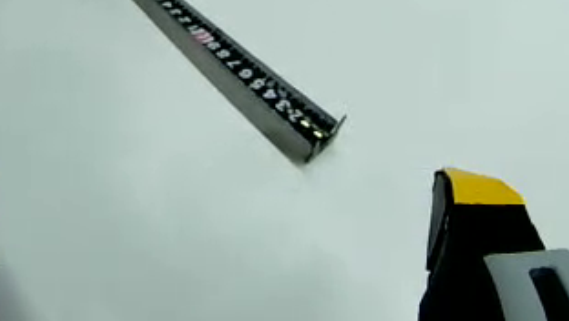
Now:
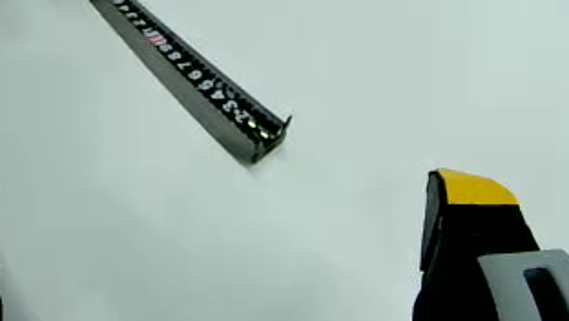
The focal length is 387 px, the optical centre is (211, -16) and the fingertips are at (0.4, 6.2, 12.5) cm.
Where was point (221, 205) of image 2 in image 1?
[259, 202]
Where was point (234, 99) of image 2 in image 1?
[286, 98]
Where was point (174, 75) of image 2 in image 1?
[223, 73]
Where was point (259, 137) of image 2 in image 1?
[314, 136]
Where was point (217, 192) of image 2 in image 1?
[257, 189]
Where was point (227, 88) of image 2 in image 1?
[278, 87]
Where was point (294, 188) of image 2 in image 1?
[344, 187]
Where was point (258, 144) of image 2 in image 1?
[314, 144]
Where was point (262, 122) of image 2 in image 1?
[316, 121]
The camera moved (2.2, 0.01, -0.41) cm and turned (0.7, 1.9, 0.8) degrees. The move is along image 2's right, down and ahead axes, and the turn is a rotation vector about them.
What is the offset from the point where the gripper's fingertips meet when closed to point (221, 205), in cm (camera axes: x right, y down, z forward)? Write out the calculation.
Same point in image 1: (259, 202)
Lens distortion: too large to triangulate
Depth ≈ 16.9 cm
Right of the camera ≈ 0.5 cm
Down from the camera ≈ 10.9 cm
Offset = (right, down, depth) - fingertips = (0.5, 10.9, 16.9) - (0.4, 6.2, 12.5) = (0.1, 4.7, 4.4) cm
Between the fingers? no
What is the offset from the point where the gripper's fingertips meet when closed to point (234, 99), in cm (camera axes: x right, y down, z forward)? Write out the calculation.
Same point in image 1: (286, 98)
Lens distortion: small
Without the rotation = (286, 98) rotated by (-0.7, -1.9, -0.8) degrees = (275, 101)
Parallax in x = 275 - 234 = 41 px
Pixels from centre = 275 - 211 = 64 px
Depth = (focal length · move right - pixels from centre · move ahead) / parallax = (387 · 2.2 - 64 · (-0.41)) / 41 = (851.4 - (-26.24)) / 41 = 877.64 / 41 = 21.4 cm
Right of the camera ≈ 1.3 cm
Down from the camera ≈ 6.6 cm
Offset = (right, down, depth) - fingertips = (1.3, 6.6, 21.4) - (0.4, 6.2, 12.5) = (0.9, 0.4, 8.9) cm
Between the fingers? no
